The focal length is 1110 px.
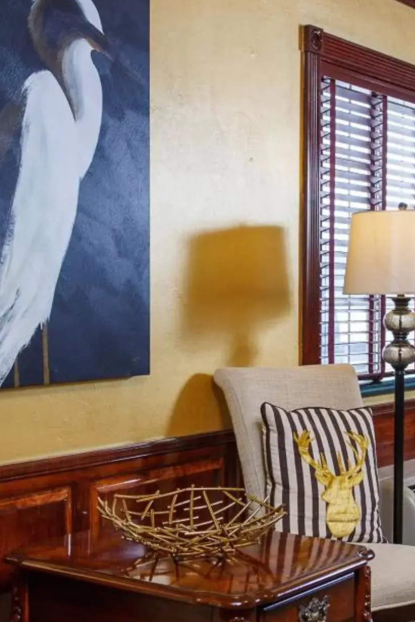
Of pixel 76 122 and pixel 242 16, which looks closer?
pixel 76 122

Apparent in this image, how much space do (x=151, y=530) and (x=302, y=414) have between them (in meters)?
0.89

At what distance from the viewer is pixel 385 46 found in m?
4.32

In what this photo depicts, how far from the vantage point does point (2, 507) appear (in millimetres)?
2747

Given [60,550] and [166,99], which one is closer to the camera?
[60,550]

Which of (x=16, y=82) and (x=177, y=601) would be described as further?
(x=16, y=82)

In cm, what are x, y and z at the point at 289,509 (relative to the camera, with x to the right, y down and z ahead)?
(23, 56, 309)

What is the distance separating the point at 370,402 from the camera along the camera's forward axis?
426 centimetres

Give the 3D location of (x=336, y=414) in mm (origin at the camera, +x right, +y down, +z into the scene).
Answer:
(387, 311, 3294)

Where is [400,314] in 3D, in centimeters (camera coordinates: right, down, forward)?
(63, 1, 357)

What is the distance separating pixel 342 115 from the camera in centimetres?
414

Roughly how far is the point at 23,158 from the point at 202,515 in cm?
115

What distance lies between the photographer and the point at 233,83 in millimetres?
3514

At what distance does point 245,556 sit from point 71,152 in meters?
1.12

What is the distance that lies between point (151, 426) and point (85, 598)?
836 mm

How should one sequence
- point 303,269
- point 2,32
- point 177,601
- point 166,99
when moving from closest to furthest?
point 177,601 < point 2,32 < point 166,99 < point 303,269

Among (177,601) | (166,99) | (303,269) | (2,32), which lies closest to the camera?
(177,601)

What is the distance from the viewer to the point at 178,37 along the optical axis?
330cm

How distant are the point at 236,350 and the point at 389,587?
39.0 inches

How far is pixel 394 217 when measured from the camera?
11.2ft

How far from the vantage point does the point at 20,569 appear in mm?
2552

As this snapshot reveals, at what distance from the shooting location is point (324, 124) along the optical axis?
402 cm

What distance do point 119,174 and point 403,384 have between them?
3.86 feet
